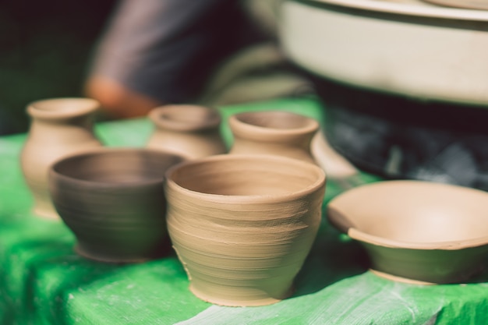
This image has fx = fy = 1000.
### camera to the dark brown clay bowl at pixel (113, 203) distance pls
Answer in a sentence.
That's 79.6 cm.

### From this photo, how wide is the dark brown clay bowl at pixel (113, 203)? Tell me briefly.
The dark brown clay bowl at pixel (113, 203): about 10.8 cm.

